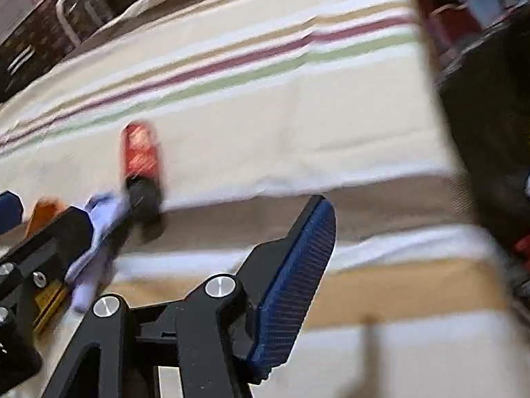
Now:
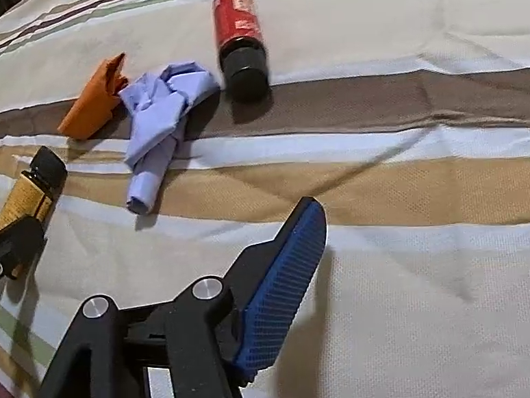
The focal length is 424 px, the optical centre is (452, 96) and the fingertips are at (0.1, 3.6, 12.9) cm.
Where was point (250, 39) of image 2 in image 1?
[141, 175]
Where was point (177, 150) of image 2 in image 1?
[106, 265]
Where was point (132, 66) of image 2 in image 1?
[74, 190]
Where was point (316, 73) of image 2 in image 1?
[192, 199]
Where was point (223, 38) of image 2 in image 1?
[125, 173]
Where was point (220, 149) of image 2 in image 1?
[132, 265]
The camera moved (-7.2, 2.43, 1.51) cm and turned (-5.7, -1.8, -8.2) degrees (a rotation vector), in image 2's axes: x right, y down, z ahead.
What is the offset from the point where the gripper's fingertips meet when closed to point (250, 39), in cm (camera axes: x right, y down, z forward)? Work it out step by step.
Match in image 1: (141, 175)
Lens distortion: too large to triangulate
Depth ~ 16.7 cm
Right of the camera ~ -8.8 cm
Down from the camera ~ -2.5 cm
From the fingertips = (right, down, depth) - fingertips = (-8.8, -2.5, 16.7) - (0.1, 3.6, 12.9) = (-8.9, -6.1, 3.8) cm
Is that point where the fingertips would close? no
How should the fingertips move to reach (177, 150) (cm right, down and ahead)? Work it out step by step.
Match in image 1: (106, 265)
Lens distortion: too large to triangulate
Depth ~ 15.2 cm
Right of the camera ~ -11.8 cm
Down from the camera ~ 2.3 cm
From the fingertips = (right, down, depth) - fingertips = (-11.8, 2.3, 15.2) - (0.1, 3.6, 12.9) = (-11.9, -1.3, 2.3) cm
Is that point where the fingertips would close? no
